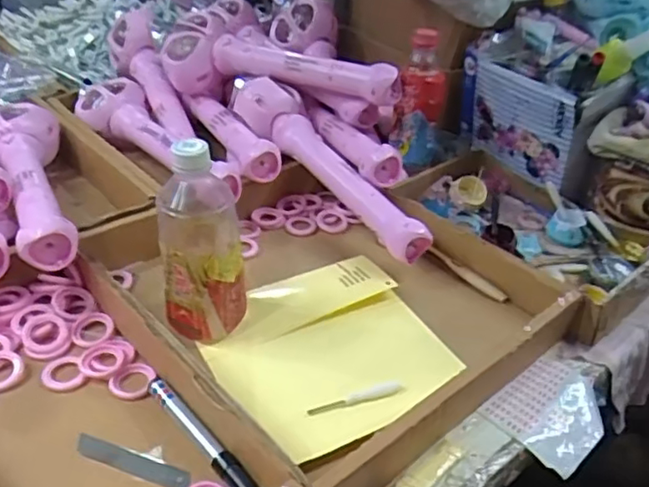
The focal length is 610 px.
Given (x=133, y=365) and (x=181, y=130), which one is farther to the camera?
(x=181, y=130)

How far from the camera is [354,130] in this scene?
2.509 feet

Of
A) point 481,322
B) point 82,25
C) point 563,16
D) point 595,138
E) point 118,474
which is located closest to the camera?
point 118,474

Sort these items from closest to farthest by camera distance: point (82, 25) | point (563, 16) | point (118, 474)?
point (118, 474), point (563, 16), point (82, 25)

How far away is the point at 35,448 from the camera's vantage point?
18.47 inches

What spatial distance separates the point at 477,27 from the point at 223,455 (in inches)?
23.98

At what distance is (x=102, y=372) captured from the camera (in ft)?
1.731

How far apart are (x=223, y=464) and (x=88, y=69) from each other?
0.721m

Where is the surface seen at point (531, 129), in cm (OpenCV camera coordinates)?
(26.6, -14.6, 77.7)

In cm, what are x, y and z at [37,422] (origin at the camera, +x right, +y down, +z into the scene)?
(-22.5, 14.1, 48.7)

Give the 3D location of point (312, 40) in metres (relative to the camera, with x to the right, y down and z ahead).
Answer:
(-0.017, -0.291, 0.885)

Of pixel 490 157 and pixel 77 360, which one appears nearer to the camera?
pixel 77 360

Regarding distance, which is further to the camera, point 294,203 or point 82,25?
point 82,25

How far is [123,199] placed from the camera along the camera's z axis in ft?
2.418

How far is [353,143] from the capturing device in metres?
0.753

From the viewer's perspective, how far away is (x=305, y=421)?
49.5 cm

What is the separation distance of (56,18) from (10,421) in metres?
0.857

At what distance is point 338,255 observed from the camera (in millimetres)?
708

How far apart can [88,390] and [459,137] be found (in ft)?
1.973

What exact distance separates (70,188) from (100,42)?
1.029 feet

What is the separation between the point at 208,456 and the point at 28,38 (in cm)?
87.6

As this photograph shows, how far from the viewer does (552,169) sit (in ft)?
2.542

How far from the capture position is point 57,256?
21.98 inches
